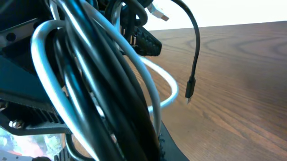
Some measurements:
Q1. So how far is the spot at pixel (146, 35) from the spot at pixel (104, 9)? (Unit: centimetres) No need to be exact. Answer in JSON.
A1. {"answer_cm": 5}

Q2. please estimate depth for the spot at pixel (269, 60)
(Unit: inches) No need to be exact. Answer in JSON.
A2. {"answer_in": 14}

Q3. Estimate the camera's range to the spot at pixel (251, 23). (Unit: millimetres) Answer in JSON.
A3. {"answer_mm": 462}

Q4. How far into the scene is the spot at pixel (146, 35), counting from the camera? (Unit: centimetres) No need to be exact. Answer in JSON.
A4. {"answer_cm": 15}

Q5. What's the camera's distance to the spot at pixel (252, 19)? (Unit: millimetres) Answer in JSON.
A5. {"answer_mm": 457}

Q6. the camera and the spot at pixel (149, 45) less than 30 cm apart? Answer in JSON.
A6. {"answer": true}

